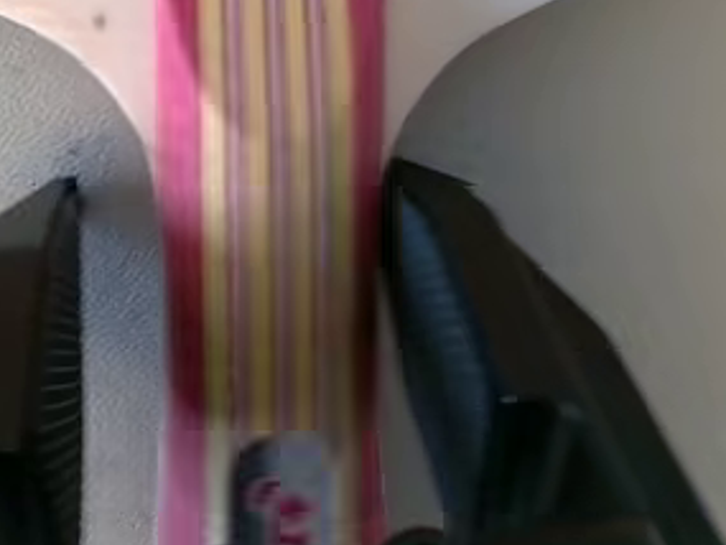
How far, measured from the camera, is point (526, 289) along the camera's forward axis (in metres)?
0.10

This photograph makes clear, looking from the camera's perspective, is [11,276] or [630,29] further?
[630,29]

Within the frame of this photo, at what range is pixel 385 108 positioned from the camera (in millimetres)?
120

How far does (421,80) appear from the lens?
12.0 cm

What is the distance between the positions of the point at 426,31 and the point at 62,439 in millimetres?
61

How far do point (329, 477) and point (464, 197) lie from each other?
3.9 centimetres

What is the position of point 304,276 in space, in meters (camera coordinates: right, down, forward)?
(-0.007, 0.000, 0.120)

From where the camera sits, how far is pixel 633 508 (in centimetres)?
8.6

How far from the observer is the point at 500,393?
93 mm

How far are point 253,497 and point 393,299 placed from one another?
0.03m

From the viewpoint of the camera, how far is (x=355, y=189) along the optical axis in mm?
118

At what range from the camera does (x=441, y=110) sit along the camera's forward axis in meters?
0.15

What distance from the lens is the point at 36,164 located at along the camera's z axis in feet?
0.44

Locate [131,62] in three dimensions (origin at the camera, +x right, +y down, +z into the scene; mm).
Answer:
(-26, -24, 110)

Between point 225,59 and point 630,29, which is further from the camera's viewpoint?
point 630,29

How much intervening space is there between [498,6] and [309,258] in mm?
37

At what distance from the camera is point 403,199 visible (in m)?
0.12

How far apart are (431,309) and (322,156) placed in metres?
0.02

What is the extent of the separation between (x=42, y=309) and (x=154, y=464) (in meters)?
0.05

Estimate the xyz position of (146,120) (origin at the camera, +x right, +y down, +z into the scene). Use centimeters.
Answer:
(-2.5, -1.7, 11.2)
